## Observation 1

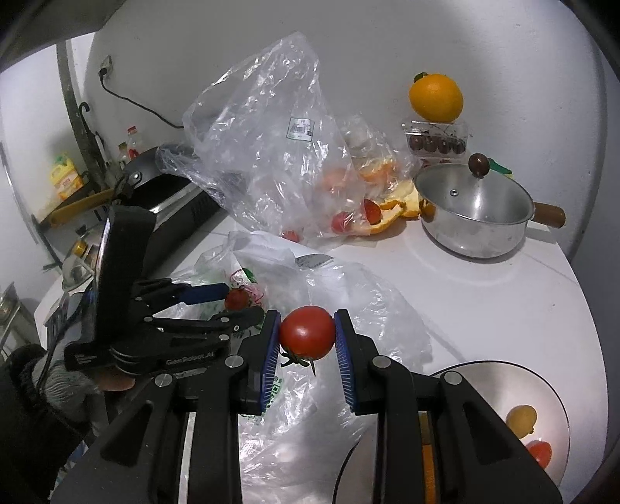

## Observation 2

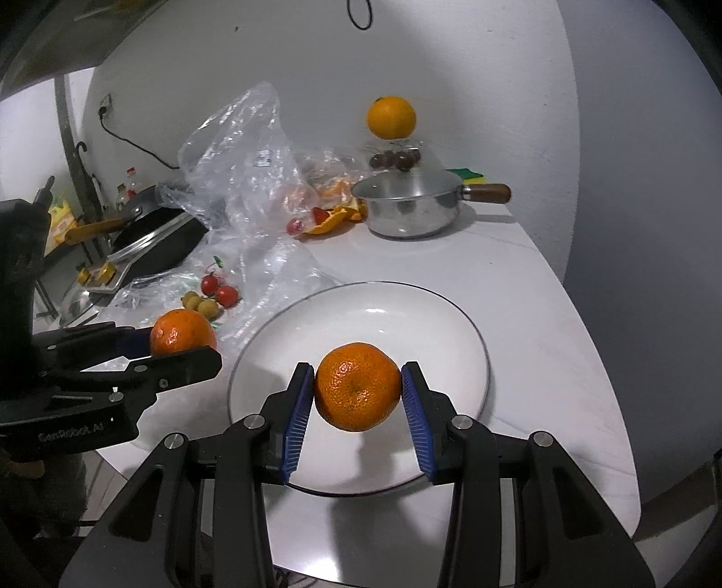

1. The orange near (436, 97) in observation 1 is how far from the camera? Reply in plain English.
The orange near (436, 97) in observation 1 appears at a camera distance of 276 mm.
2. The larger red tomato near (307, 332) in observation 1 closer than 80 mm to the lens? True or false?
False
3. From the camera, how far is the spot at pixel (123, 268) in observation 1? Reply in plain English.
The scene depth at the spot at pixel (123, 268) in observation 1 is 108 mm.
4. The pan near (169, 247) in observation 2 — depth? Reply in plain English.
The pan near (169, 247) in observation 2 appears at a camera distance of 451 mm.
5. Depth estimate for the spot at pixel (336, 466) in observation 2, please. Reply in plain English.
Relative to the camera, the spot at pixel (336, 466) in observation 2 sits at a depth of 140 mm.
